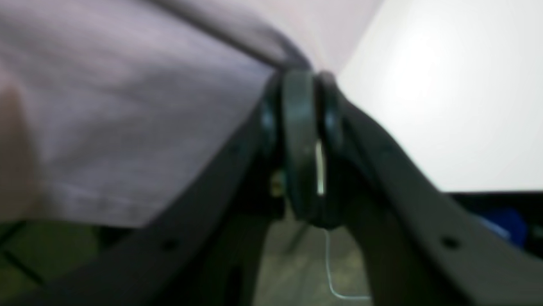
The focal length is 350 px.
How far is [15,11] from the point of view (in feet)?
0.405

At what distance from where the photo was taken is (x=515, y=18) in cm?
15.2

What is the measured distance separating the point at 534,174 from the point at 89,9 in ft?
0.730

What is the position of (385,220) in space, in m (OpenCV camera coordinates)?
(0.023, 0.014, 0.070)

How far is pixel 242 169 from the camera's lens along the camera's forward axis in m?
0.080

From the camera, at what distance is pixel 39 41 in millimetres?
128

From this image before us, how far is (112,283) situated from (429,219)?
5.1cm

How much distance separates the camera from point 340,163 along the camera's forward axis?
0.091m

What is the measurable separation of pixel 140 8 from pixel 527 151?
0.642 feet

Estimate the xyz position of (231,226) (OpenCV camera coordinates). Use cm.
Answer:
(-0.7, 1.4, 7.1)

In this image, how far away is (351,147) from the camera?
8.6 cm

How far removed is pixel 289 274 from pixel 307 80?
0.998 m

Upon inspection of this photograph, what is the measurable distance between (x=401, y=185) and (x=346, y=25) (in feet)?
0.285

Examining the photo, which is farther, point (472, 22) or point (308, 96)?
point (472, 22)

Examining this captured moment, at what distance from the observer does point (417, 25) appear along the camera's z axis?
14.7cm

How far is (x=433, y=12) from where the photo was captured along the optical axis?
14.6cm

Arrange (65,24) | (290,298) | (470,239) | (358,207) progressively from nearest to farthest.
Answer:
(470,239) → (358,207) → (65,24) → (290,298)

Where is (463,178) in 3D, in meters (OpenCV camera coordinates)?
(0.099, 0.013, 0.172)

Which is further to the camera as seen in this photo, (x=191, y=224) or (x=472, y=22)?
(x=472, y=22)

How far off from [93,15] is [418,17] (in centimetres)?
12.9

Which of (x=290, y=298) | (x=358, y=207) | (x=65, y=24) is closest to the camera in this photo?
(x=358, y=207)

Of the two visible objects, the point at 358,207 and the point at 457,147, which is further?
the point at 457,147

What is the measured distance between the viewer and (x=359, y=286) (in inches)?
42.18
